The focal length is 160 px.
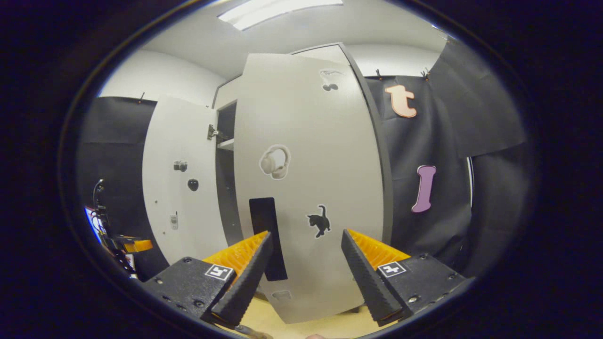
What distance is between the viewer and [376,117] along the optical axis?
266mm

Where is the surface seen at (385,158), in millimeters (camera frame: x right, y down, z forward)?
(155, -30, 256)

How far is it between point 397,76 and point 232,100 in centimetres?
114.2

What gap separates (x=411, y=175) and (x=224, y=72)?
2.656 meters

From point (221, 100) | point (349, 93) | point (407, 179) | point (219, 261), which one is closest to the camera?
point (219, 261)

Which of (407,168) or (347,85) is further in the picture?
(407,168)

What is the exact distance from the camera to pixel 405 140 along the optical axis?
2.242ft

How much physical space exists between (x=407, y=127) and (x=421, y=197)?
450mm

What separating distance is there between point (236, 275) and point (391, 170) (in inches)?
32.12

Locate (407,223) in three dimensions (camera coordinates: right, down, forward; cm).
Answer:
(59.4, 33.2, 67.5)

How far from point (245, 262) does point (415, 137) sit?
0.937 m

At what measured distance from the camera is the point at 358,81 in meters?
0.280

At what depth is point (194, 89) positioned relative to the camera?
137.8 centimetres

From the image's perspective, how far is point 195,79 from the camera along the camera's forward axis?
132.2 cm

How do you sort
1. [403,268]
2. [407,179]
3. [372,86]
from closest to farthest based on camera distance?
1. [403,268]
2. [407,179]
3. [372,86]

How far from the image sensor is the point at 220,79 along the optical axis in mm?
1657

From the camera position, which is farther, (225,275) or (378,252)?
(378,252)

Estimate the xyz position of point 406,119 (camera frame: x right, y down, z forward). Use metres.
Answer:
(0.595, -0.346, 0.682)

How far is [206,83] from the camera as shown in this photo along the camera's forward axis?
149.3 cm

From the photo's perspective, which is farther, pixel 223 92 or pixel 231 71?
pixel 231 71

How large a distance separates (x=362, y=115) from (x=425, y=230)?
0.889 metres

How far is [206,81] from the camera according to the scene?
4.839 feet

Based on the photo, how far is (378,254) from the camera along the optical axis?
0.293ft
